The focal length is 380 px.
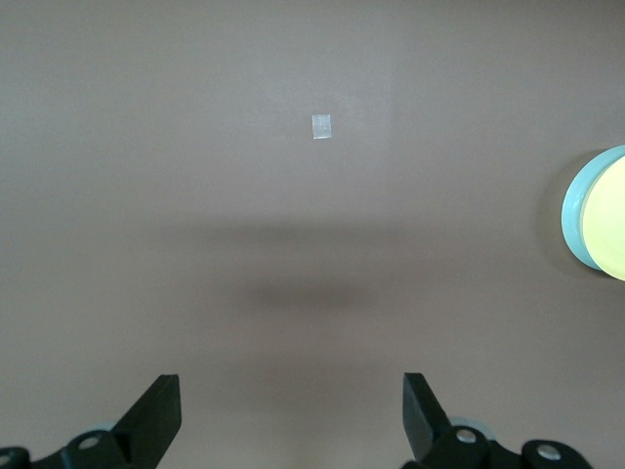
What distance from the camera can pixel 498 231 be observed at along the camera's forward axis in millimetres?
533

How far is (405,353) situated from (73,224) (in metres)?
0.515

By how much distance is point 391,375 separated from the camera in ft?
1.900

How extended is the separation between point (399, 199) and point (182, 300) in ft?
1.128

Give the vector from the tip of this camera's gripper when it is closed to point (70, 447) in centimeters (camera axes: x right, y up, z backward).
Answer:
(-5.7, 0.5, 6.1)

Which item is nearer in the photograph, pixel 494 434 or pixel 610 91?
pixel 610 91

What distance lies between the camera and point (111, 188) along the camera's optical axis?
0.515 meters

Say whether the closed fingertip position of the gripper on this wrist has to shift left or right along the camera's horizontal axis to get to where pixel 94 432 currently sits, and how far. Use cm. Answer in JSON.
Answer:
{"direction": "left", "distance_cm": 5.3}

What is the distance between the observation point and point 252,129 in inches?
19.62

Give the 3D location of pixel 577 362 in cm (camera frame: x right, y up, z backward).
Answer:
(40.2, -19.0, -57.5)

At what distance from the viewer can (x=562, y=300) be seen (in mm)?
555

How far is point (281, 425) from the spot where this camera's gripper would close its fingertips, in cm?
49.7

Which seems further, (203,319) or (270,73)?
(203,319)

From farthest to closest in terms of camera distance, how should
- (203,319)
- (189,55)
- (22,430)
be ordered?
(22,430)
(203,319)
(189,55)

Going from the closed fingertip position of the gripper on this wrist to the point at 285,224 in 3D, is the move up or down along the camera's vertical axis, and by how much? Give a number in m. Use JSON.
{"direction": "up", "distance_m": 0.082}

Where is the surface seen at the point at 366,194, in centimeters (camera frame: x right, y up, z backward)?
(7.0, 6.0, -51.9)

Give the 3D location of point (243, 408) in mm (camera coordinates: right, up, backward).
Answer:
(-113, -268, -592)

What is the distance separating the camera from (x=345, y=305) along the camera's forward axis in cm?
55.5

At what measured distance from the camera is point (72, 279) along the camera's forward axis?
1.785 feet

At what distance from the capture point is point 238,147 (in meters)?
0.503

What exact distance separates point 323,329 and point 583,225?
0.379m

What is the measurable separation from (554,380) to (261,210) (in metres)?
0.517

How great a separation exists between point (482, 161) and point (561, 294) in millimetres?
234

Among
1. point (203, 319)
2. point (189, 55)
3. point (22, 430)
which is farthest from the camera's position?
point (22, 430)

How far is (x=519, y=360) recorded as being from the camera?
57.3 cm

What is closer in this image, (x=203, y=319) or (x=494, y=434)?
(x=203, y=319)

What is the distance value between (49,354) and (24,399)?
0.092 meters
